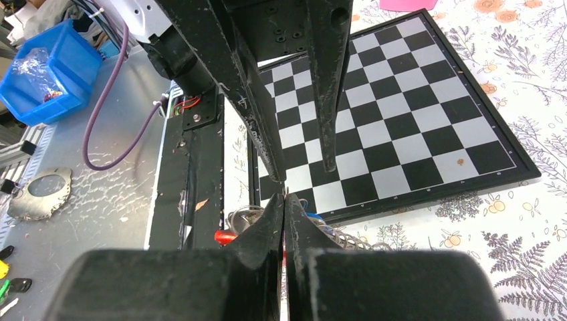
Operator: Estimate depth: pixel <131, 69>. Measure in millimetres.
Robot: The depth is 721mm.
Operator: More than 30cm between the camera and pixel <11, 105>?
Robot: Yes
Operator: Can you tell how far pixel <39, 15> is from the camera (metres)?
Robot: It's 0.828m away.
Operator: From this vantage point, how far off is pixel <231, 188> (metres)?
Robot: Close to 0.430m.
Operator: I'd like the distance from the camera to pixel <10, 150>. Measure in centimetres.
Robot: Roughly 66.9cm from the viewpoint.
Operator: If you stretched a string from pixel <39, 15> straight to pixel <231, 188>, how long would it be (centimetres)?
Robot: I get 88.2cm.
